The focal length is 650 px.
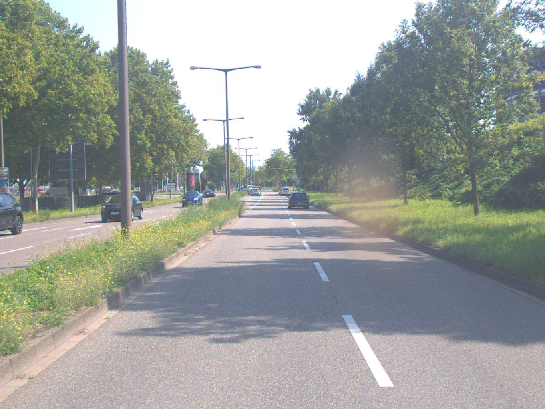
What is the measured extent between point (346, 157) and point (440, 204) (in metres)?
18.6

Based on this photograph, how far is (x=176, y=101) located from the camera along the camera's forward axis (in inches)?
2597

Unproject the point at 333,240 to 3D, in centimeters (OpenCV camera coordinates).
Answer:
(189, 107, 1990)

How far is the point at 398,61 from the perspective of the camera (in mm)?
26458

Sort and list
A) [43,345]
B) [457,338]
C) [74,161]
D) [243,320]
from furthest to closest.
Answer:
[74,161] > [243,320] > [457,338] > [43,345]

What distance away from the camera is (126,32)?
13670mm

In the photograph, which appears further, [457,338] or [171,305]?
[171,305]

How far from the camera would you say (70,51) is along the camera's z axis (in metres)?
39.0

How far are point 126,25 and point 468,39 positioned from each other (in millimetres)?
13987

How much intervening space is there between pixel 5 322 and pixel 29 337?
0.81 ft

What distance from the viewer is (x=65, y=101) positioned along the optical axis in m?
39.1

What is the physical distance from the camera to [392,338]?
6.67 metres

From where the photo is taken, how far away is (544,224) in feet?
59.2

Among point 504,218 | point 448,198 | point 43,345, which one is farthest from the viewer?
point 448,198

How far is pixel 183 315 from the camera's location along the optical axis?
8.09 metres

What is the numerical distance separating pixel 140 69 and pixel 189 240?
49980mm

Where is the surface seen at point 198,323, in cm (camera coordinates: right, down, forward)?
(-86, 131, 757)

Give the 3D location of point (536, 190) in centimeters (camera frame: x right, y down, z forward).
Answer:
(1092, -56, 2634)

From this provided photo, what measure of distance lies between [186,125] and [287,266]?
67801 millimetres

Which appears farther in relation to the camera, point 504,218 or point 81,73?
point 81,73

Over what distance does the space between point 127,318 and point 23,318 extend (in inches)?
84.8

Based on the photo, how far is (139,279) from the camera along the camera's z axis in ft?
33.5

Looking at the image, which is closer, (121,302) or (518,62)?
(121,302)
